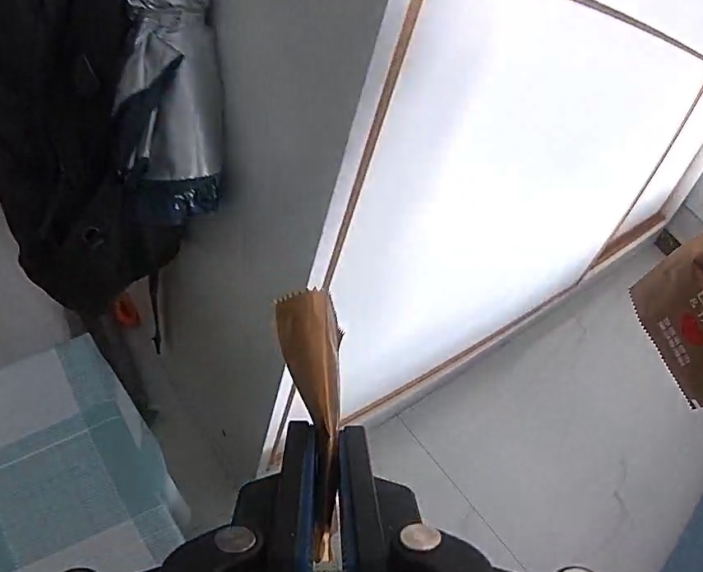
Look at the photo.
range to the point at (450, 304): 565 mm
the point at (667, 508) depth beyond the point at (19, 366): 516 mm
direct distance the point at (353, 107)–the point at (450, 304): 350 mm
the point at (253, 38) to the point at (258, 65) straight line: 19 mm
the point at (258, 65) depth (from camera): 302 mm
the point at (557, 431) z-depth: 860 mm
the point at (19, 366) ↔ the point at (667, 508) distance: 1058 mm
